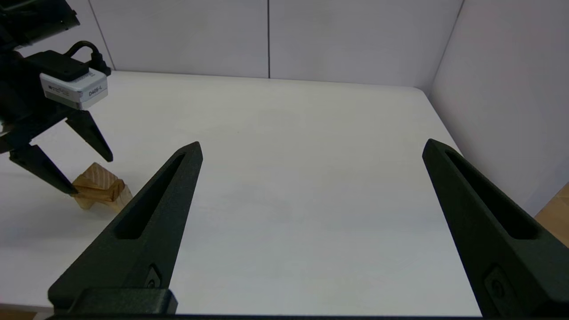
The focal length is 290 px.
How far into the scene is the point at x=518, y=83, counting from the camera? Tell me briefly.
16.5 inches.
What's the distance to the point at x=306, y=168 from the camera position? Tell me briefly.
Approximately 18.0 inches.
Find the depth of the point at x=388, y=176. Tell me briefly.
17.5 inches.
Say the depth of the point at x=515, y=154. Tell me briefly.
16.4 inches from the camera.
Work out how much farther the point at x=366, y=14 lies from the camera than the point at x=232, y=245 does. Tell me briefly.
I'd say 9.9 inches.
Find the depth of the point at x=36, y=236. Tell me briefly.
Around 13.7 inches.
